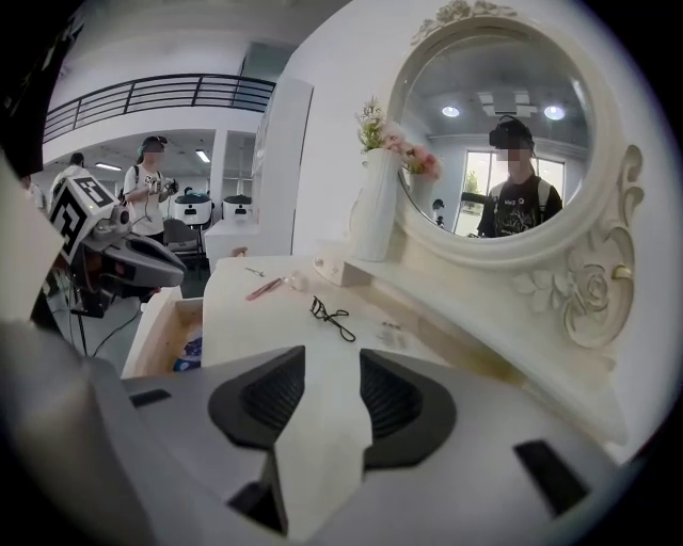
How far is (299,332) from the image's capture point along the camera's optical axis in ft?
0.788

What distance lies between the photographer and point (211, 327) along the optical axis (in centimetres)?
21.0

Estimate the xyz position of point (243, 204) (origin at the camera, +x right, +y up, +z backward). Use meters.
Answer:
(-1.313, 0.992, -2.050)

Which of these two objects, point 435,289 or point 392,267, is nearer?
point 435,289

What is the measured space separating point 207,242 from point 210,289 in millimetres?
806

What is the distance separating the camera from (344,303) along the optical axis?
34.0 cm

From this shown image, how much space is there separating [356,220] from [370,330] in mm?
234

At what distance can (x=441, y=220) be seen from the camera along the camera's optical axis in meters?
0.295

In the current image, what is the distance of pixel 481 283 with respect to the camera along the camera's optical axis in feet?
0.727

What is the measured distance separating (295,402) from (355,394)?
0.330 feet

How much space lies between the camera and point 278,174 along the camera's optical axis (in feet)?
3.051

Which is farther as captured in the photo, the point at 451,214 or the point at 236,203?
the point at 236,203

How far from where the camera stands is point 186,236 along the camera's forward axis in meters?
1.694

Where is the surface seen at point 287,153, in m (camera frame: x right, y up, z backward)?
(-0.310, 0.790, -0.896)

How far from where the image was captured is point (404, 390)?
63 mm

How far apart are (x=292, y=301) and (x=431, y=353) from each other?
0.271 m

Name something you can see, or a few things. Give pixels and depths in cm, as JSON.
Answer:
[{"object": "black eyelash curler", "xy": [332, 319], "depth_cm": 26.7}]

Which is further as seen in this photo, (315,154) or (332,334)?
(315,154)
